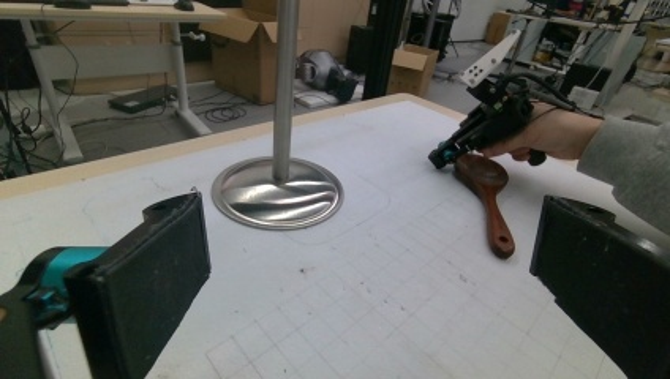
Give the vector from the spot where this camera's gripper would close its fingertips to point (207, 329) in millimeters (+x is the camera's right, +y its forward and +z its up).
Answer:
(-100, 129, -92)

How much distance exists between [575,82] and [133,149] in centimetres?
354.4

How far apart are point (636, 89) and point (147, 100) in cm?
446.8

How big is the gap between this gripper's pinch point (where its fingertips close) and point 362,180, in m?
0.329

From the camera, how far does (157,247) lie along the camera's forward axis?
6.4 cm

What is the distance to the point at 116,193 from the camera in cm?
35.9

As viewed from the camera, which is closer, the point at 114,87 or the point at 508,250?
the point at 508,250

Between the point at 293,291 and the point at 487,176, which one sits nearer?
the point at 293,291

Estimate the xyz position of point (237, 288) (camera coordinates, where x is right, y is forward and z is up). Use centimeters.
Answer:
(-7.9, 27.6, -7.9)

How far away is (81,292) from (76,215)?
0.344m

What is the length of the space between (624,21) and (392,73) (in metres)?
2.183

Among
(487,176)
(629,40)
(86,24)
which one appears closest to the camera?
(487,176)

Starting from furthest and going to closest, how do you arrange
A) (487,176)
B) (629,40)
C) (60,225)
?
1. (629,40)
2. (487,176)
3. (60,225)

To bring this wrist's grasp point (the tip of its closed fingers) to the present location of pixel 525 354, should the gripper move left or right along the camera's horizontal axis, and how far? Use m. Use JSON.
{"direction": "right", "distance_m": 0.134}

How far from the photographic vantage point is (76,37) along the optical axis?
5.751 feet

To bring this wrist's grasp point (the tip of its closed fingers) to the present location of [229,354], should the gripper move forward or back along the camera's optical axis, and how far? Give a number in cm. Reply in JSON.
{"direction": "forward", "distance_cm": 11.6}

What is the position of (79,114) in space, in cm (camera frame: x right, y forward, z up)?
(-141.6, 188.4, 41.7)

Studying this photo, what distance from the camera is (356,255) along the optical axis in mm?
325

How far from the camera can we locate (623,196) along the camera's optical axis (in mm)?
386

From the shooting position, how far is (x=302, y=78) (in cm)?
258.1

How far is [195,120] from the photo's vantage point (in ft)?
6.061

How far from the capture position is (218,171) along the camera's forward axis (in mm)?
421

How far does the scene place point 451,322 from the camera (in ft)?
0.893

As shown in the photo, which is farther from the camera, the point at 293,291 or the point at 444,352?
the point at 293,291

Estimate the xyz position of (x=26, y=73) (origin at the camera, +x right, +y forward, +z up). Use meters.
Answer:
(-1.714, 1.888, 0.645)

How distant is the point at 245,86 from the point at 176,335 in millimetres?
2218

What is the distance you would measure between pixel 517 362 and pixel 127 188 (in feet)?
1.307
